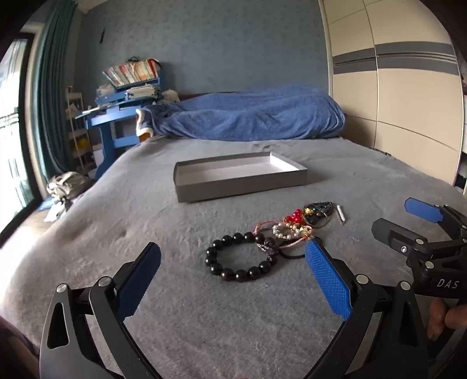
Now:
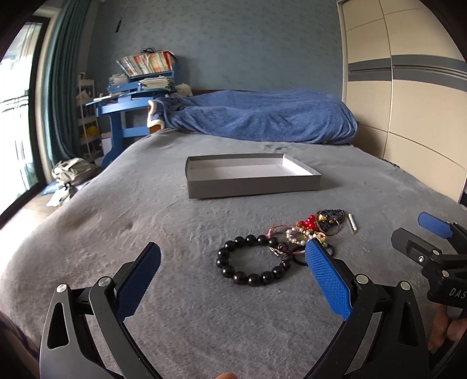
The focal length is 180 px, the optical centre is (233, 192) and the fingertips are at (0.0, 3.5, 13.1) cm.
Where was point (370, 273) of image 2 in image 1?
[360, 263]
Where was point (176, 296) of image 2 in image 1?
[168, 295]
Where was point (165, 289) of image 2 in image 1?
[158, 289]
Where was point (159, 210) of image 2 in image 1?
[150, 216]
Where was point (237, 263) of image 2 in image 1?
[226, 261]
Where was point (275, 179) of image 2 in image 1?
[262, 177]
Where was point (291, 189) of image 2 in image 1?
[278, 186]
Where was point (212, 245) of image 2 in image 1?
[201, 245]
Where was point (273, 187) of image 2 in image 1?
[260, 185]
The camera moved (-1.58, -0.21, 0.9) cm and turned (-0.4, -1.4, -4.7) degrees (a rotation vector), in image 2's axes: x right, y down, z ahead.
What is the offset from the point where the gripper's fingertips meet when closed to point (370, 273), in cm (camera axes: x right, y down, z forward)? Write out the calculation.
Match in image 1: (360, 263)
Lens distortion: too large to triangulate
Estimated depth ≈ 16.4 cm
Right of the camera ≈ 17.5 cm
Down from the camera ≈ 10.3 cm
From the fingertips = (right, down, depth) - fingertips = (17.5, 10.3, 16.4) - (0.0, 3.5, 13.1) = (17.5, 6.8, 3.3) cm
Would the fingertips close on that exact spot? no
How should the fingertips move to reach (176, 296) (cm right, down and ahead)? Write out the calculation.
Match in image 1: (168, 295)
Lens distortion: too large to triangulate
Estimated depth ≈ 15.0 cm
Right of the camera ≈ -5.6 cm
Down from the camera ≈ 10.2 cm
From the fingertips = (right, down, depth) - fingertips = (-5.6, 10.2, 15.0) - (0.0, 3.5, 13.1) = (-5.6, 6.7, 1.9) cm
Would the fingertips close on that exact spot? no
